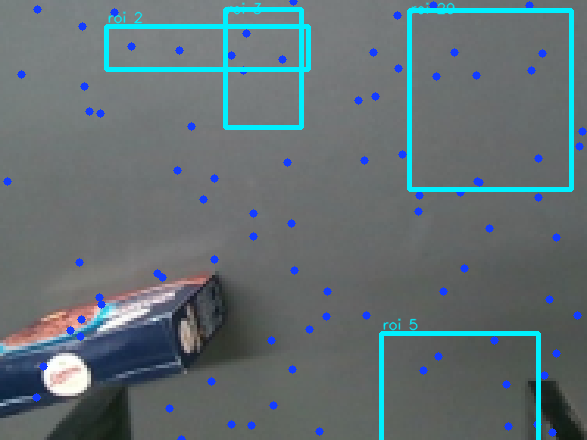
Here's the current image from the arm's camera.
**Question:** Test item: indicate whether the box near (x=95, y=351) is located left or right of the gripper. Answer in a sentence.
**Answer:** Aligning the TCP with the box near (x=95, y=351) requires a shift to the left.

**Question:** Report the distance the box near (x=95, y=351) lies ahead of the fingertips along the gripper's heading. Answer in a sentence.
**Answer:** Measured along the approach axis, the fingertips are short of the box near (x=95, y=351) by 26.5 cm.

